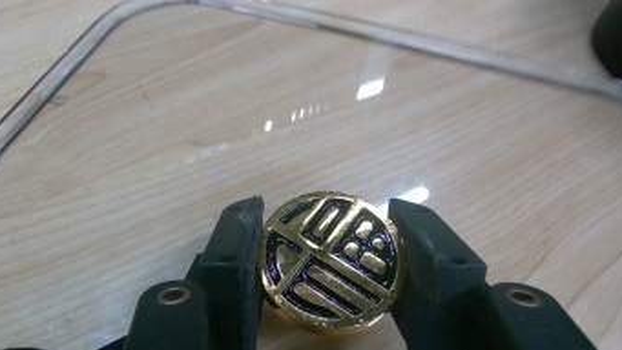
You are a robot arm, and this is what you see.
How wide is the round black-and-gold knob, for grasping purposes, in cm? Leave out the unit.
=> 3.0
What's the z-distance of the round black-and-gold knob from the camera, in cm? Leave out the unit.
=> 8.4
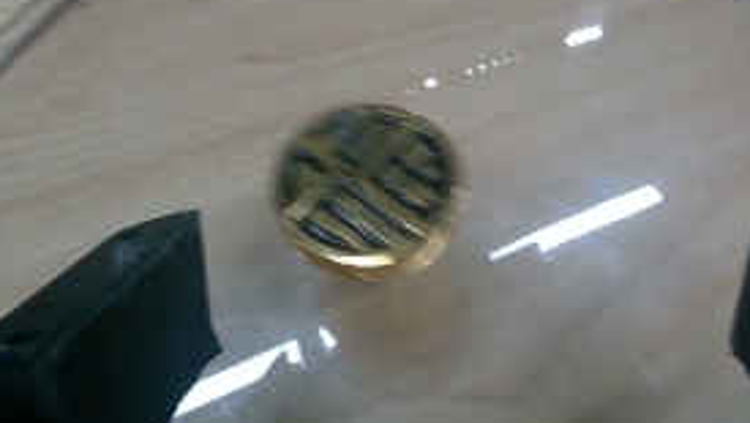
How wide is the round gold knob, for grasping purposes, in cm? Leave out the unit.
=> 3.1
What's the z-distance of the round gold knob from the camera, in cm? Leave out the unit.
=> 10.0
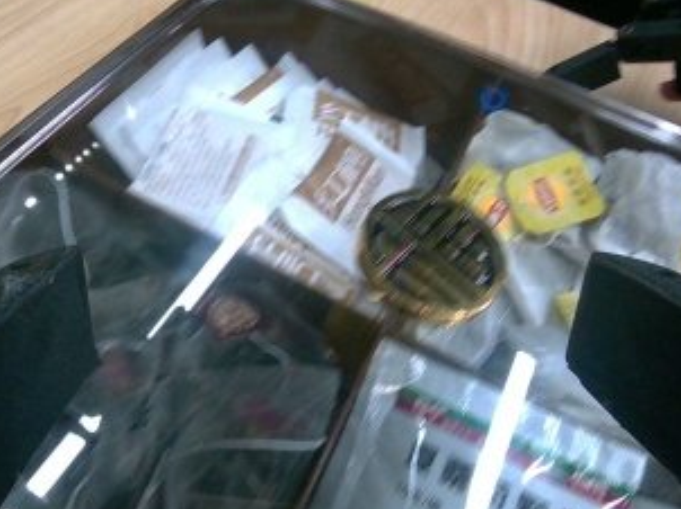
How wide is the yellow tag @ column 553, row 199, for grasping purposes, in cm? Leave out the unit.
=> 3.2
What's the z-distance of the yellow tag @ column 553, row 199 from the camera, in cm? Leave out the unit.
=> 18.8
